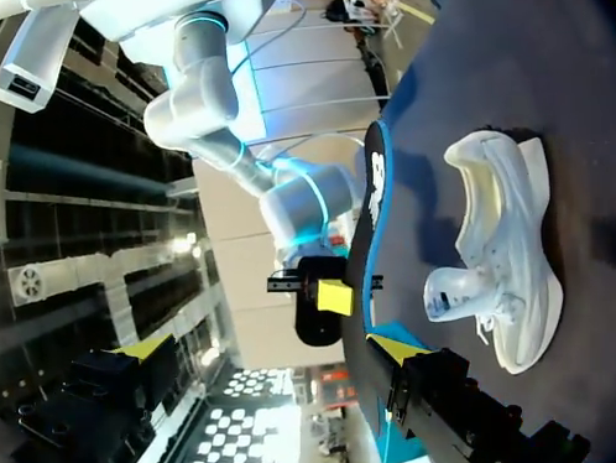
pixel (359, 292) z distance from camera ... 6.8 inches
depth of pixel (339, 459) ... 204.6 inches
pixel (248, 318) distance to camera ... 101.5 inches
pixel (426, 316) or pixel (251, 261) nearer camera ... pixel (426, 316)
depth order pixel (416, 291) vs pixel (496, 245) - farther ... pixel (416, 291)
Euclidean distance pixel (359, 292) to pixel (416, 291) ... 22.0 inches
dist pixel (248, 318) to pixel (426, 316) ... 90.5 inches
